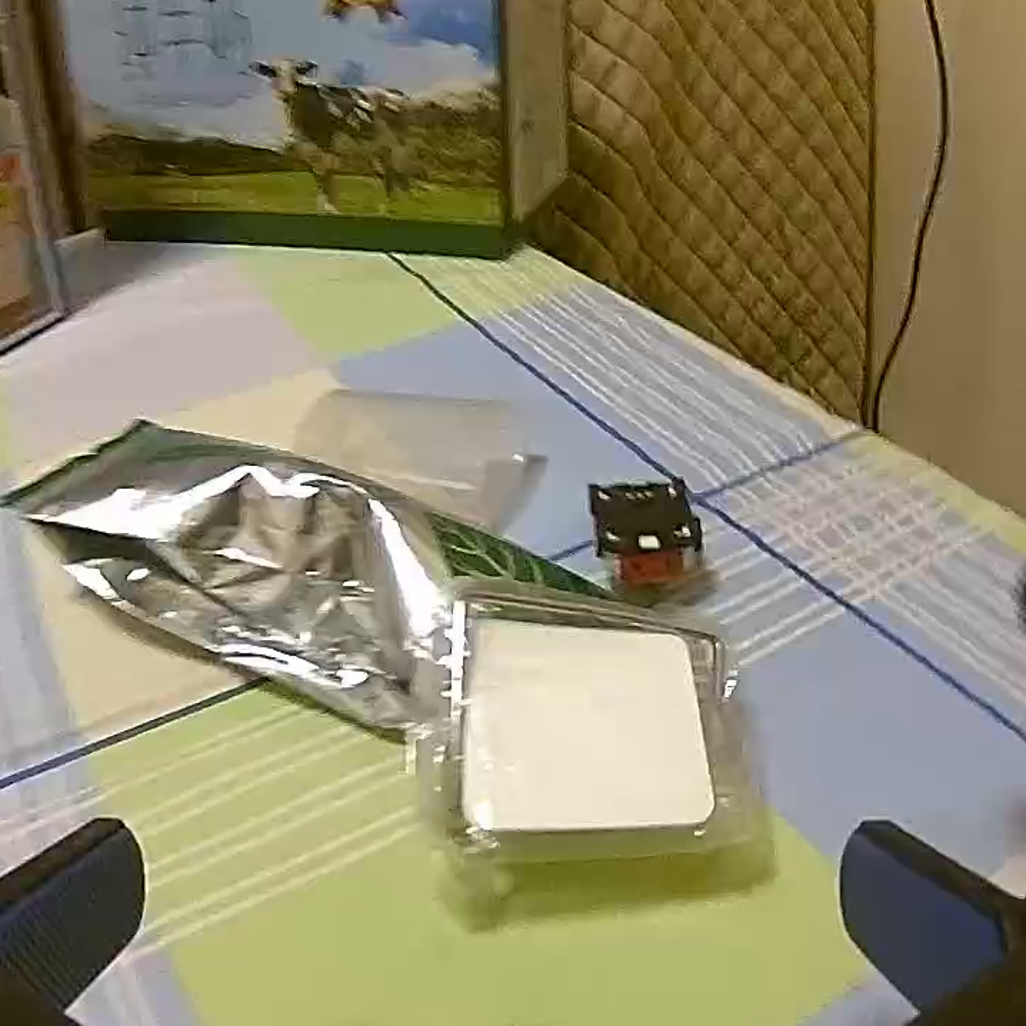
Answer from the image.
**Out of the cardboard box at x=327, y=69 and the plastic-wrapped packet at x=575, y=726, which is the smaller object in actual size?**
the plastic-wrapped packet

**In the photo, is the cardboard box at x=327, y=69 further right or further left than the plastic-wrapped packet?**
left

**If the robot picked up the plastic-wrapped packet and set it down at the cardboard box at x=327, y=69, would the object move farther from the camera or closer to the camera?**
farther

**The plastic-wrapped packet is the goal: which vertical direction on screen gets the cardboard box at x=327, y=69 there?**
down

